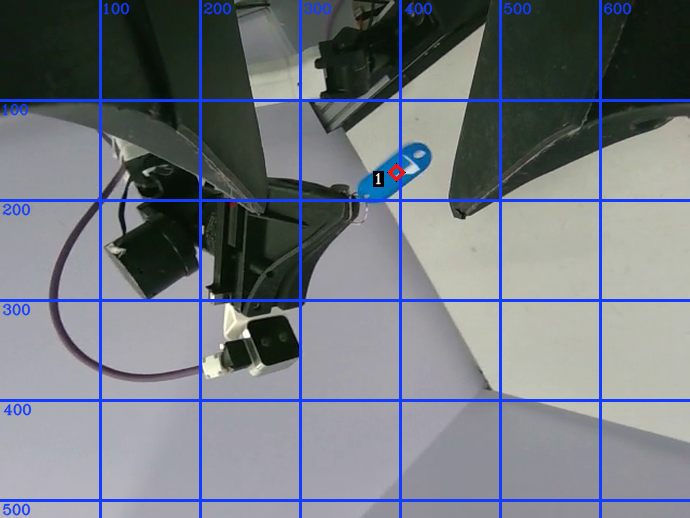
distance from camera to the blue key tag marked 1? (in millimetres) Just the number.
229
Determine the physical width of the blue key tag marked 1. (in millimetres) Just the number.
17
